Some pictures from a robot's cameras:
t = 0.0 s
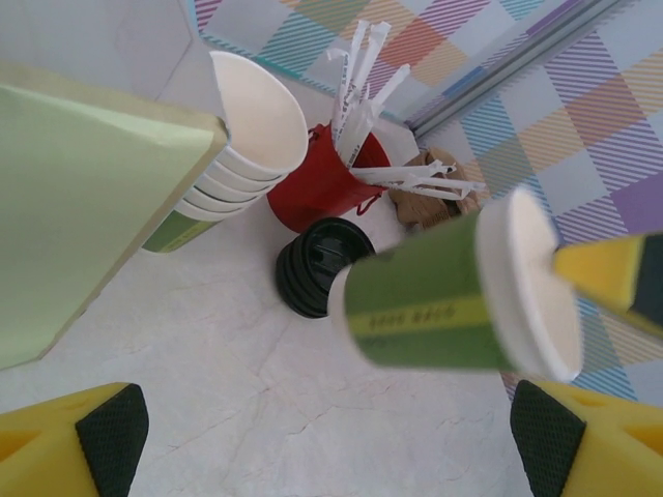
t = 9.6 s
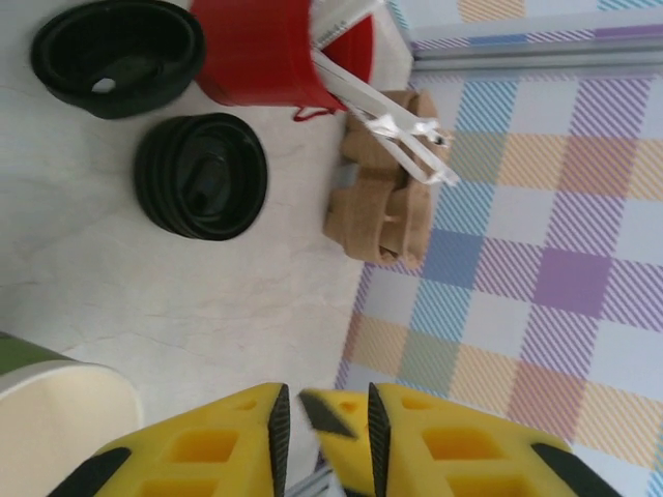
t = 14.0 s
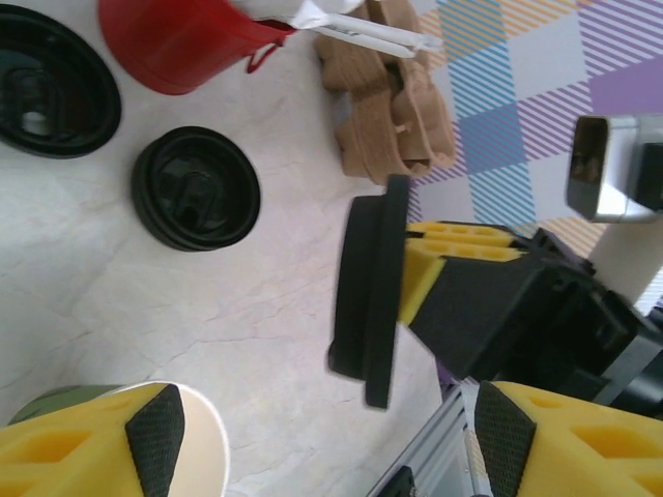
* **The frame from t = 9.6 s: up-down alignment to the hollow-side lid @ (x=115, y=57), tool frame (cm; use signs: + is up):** +7.0
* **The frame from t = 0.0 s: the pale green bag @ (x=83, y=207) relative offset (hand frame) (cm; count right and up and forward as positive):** [-6.4, +3.6, +3.1]
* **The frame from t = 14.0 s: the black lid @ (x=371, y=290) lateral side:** right
